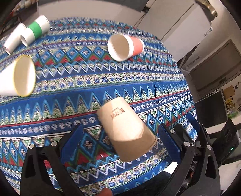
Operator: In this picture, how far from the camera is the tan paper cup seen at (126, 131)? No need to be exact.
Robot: roughly 11 centimetres
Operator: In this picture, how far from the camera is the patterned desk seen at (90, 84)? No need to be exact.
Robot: roughly 18 centimetres
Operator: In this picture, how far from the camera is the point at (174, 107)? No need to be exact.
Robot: roughly 26 centimetres
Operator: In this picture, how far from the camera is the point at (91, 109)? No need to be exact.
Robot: roughly 16 centimetres
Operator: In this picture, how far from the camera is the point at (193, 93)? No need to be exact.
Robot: roughly 190 centimetres
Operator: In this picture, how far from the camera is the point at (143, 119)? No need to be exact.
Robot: roughly 20 centimetres
